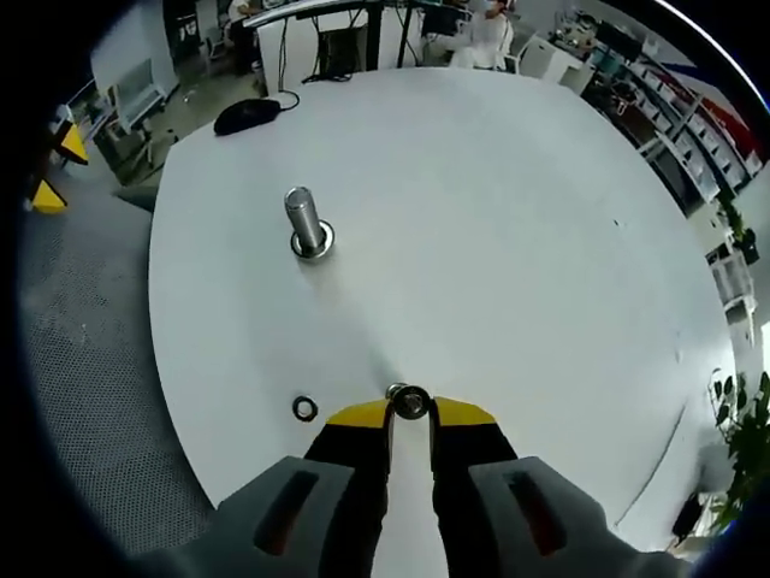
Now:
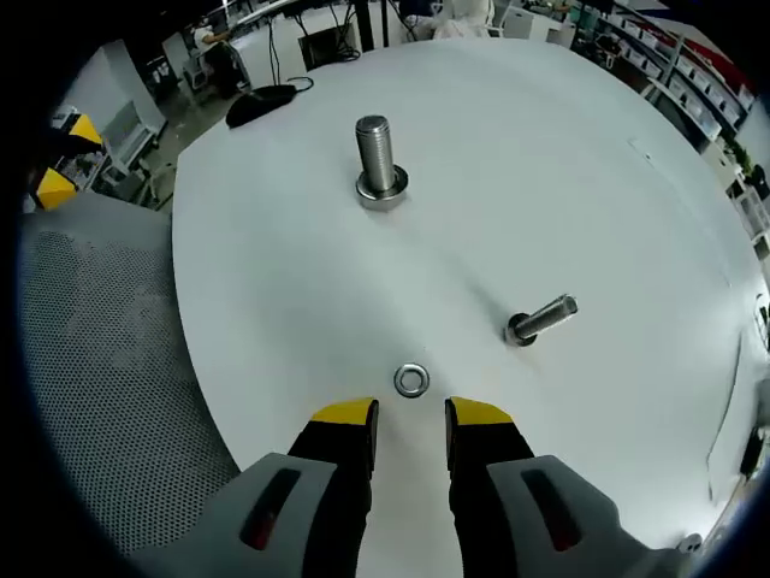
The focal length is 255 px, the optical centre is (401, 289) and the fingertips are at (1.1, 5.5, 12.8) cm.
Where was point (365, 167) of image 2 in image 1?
[295, 230]
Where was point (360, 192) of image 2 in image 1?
[293, 246]
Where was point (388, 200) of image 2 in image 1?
[314, 257]
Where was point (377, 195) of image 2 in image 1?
[306, 251]
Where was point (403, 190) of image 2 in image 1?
[328, 249]
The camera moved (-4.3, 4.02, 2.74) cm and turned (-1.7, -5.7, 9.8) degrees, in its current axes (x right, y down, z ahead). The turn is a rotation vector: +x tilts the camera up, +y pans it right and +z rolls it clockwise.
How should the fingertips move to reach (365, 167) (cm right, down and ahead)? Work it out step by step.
Same point in image 1: (295, 230)
Lens distortion: too large to triangulate
Depth ~ 14.9 cm
Right of the camera ~ -2.4 cm
Down from the camera ~ -7.8 cm
From the fingertips = (right, down, depth) - fingertips = (-2.4, -7.8, 14.9) - (1.1, 5.5, 12.8) = (-3.5, -13.3, 2.1) cm
Would the fingertips close on that exact spot? no
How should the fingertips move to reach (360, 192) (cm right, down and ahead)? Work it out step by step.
Same point in image 1: (293, 246)
Lens distortion: small
Without the rotation = (293, 246) rotated by (1.7, 5.7, -9.8) degrees = (315, 256)
Disparity in y = 256 - 192 = 64 px
Pixels from centre = 256 - 289 = -33 px
Depth = (focal length * move down - pixels from centre * move ahead) / disparity = (255 * 4.02 - (-33) * 2.74) / 64 = (1025.1 - (-90.42)) / 64 = 1115.52 / 64 = 17.4 cm
Right of the camera ~ -3.0 cm
Down from the camera ~ -7.1 cm
From the fingertips = (right, down, depth) - fingertips = (-3.0, -7.1, 17.4) - (1.1, 5.5, 12.8) = (-4.1, -12.6, 4.6) cm
Would the fingertips close on that exact spot? no
